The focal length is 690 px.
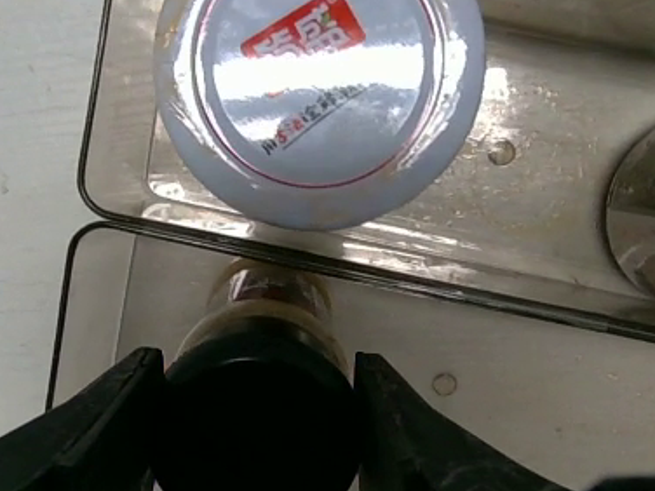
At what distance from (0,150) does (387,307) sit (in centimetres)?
14.0

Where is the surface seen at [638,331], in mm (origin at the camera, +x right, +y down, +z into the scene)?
(104, 29, 233)

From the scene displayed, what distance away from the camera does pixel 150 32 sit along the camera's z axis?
0.221m

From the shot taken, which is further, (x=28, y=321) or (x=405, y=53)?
(x=28, y=321)

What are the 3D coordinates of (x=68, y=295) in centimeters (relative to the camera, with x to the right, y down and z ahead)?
(-8.9, 1.7, 22.9)

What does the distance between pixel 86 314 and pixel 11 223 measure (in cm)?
4.0

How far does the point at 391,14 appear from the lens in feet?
0.413

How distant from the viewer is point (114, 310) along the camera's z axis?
0.230 m

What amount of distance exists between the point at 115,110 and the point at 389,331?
117 mm

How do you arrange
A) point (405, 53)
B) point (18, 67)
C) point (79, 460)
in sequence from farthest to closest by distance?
point (18, 67) > point (405, 53) > point (79, 460)

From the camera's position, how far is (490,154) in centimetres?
22.7

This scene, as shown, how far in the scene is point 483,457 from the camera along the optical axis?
87 millimetres

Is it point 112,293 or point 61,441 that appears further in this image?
point 112,293

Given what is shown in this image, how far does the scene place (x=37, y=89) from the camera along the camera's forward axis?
0.729 ft

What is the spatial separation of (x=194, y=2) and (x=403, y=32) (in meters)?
0.038

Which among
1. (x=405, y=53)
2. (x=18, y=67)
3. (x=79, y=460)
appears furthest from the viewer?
(x=18, y=67)

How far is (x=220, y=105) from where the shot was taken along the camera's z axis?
127 millimetres

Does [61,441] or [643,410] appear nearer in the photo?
[61,441]

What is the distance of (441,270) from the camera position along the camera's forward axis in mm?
230

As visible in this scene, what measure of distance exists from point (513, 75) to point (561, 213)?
0.154ft

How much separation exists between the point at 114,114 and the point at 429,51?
13.1 cm

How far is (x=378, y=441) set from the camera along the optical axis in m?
0.104

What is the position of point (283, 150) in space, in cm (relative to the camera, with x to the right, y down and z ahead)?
(-0.8, -1.7, 12.8)
